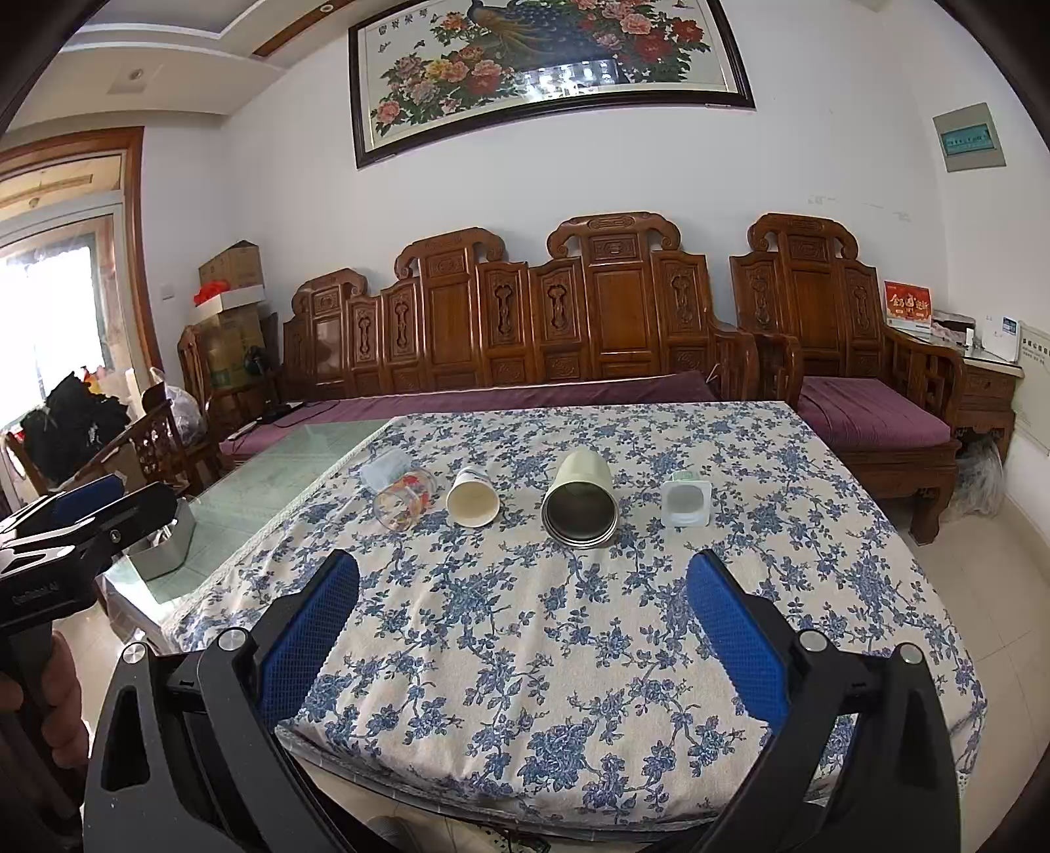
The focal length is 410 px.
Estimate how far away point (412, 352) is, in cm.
173.4
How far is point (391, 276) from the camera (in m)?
1.73
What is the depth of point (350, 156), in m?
1.51
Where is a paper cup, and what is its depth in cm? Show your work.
Pixel: (472, 502)
Opposite edges: (461, 525), (486, 475)
Span in the image = √((486 - 461)² + (525 - 475)²) = 56 px
Actual span ≈ 7.9 cm
Depth = focal length · actual span / span in the image = 410 · 7.9 / 56 = 57.8 cm
